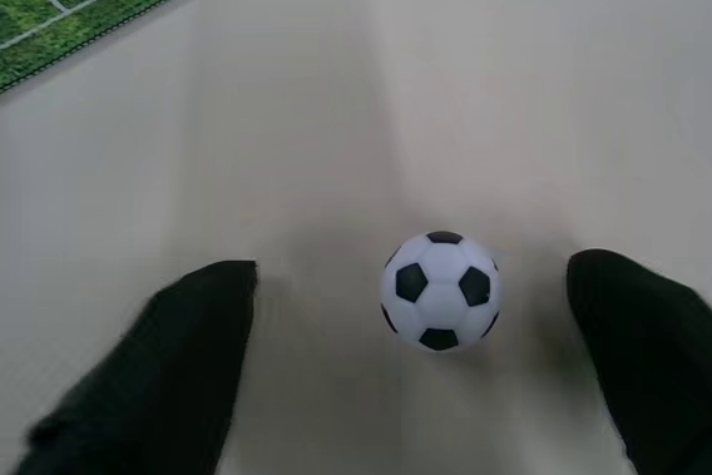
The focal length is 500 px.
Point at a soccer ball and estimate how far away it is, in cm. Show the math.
Pixel: (441, 287)
Endpoints: (381, 292), (500, 292)
Size in the image = 500 - 381 = 119 px
Actual size ~ 2.1 cm
Depth = focal length * actual size / size in the image = 500 * 2.1 / 119 = 8.8 cm
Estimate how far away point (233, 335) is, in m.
0.08
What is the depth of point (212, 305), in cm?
7.5
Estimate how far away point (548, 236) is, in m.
0.11
